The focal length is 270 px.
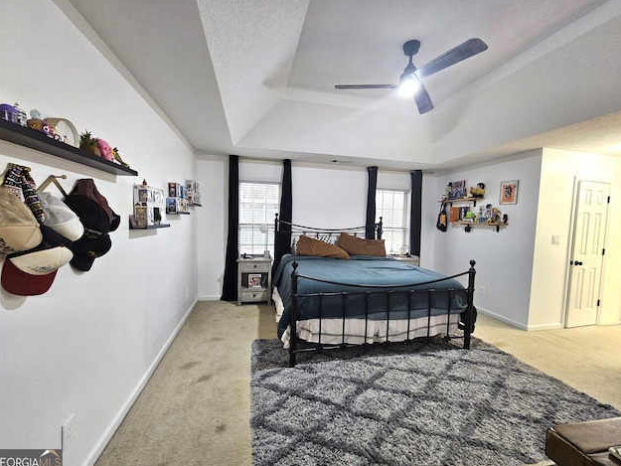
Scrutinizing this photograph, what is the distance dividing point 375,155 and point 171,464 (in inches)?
157

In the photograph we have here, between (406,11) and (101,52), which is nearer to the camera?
(101,52)

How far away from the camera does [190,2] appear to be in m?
1.22

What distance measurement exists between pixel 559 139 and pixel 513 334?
229 centimetres

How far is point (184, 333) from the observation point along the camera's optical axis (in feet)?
10.0

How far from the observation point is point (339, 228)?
473 centimetres

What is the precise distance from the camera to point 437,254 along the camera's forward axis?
512 cm

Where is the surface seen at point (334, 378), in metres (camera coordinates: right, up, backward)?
(0.20, -1.19, -2.25)

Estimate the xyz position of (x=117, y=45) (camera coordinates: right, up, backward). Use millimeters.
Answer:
(-1082, 1053, -1535)

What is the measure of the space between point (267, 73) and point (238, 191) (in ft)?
6.85

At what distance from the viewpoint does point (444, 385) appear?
2197mm

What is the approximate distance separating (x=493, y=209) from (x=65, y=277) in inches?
184

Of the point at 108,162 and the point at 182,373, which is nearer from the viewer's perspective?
the point at 108,162

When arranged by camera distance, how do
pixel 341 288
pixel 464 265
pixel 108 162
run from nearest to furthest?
pixel 108 162 → pixel 341 288 → pixel 464 265

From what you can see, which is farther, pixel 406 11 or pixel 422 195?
pixel 422 195

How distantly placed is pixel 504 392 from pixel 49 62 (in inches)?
133

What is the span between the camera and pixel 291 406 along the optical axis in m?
1.89

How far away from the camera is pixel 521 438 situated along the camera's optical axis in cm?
168

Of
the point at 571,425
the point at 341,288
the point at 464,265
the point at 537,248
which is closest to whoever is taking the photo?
the point at 571,425

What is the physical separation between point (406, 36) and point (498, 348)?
318cm

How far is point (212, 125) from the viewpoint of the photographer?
112 inches

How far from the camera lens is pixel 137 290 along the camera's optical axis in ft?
6.58

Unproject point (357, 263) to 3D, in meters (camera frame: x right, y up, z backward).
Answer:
(0.63, -0.42, -3.72)
